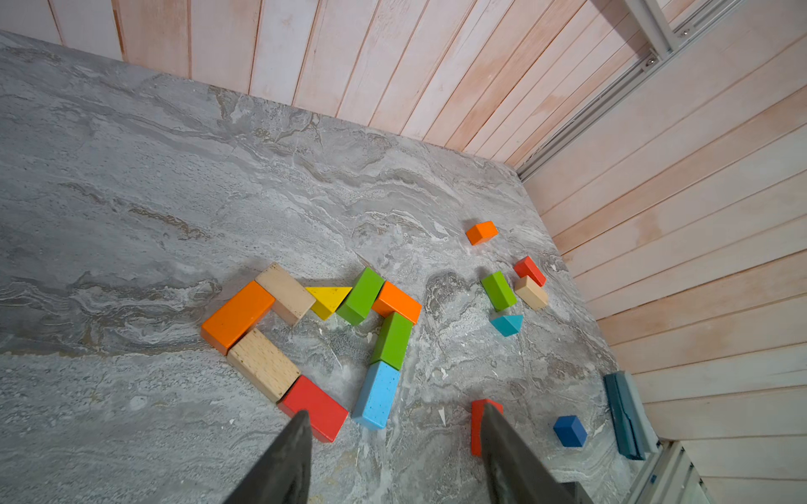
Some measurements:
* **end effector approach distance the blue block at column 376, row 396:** 13.8 cm.
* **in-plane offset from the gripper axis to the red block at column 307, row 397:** 8.2 cm to the left, then 13.7 cm down.
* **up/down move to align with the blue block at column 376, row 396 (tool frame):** 16.3 cm down.
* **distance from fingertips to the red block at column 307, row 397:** 19.6 cm.
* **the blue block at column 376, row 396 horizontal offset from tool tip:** 2.0 cm to the left.
